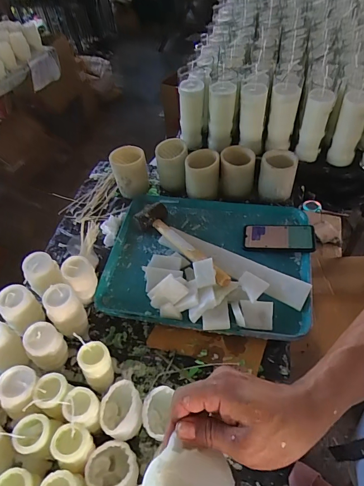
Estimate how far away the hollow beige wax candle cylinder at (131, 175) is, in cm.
94.2
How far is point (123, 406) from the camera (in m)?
0.531
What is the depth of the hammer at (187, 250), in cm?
78.1
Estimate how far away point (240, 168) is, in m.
0.837
